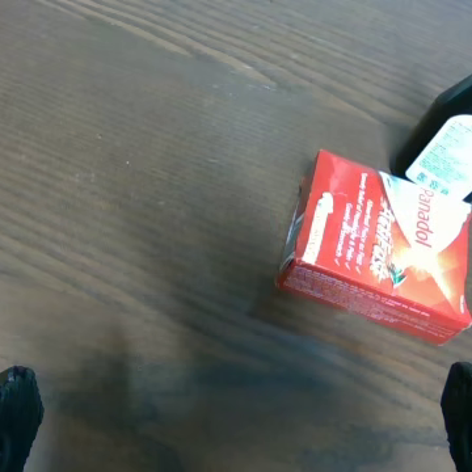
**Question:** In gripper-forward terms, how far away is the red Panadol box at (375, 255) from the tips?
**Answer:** 0.101m

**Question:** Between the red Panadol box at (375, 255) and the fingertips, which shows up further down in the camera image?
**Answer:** the fingertips

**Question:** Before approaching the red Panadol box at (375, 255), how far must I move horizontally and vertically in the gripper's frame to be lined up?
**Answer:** right by 0.067m, down by 0.021m

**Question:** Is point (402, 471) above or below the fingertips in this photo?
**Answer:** below

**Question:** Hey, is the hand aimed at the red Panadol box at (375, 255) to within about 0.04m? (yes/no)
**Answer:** no

